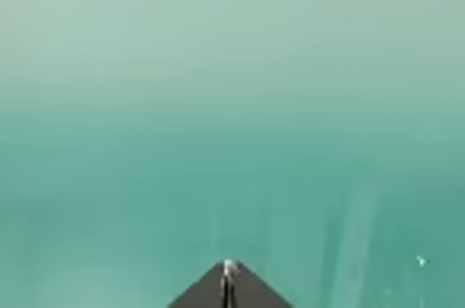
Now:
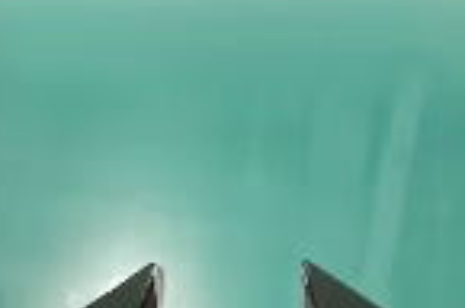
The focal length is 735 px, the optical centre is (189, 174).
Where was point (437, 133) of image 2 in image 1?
[387, 239]
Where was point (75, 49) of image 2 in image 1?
[47, 162]
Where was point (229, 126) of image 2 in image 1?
[194, 234]
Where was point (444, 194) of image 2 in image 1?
[396, 296]
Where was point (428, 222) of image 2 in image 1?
out of view
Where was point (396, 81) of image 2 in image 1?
[347, 192]
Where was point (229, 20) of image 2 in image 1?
[192, 136]
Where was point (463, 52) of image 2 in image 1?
[407, 165]
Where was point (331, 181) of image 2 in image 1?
[291, 285]
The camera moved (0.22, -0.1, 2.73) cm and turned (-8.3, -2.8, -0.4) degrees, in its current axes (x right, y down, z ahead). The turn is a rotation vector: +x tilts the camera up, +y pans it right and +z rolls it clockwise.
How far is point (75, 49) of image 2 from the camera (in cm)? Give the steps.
In image 1: (47, 162)
Lens distortion: small
Without the rotation = (47, 162) rotated by (8.3, 2.8, 0.4) degrees = (83, 54)
Shift in x = 83 − 75 = 8 px, too small to triangulate
Estimated depth ≈ 51.0 cm
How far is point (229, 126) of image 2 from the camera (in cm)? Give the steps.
In image 1: (194, 234)
Lens distortion: small
Without the rotation = (194, 234) rotated by (8.3, 2.8, 0.4) degrees = (230, 127)
Shift in x = 230 − 229 = 1 px, too small to triangulate
Estimated depth ≈ 46.7 cm
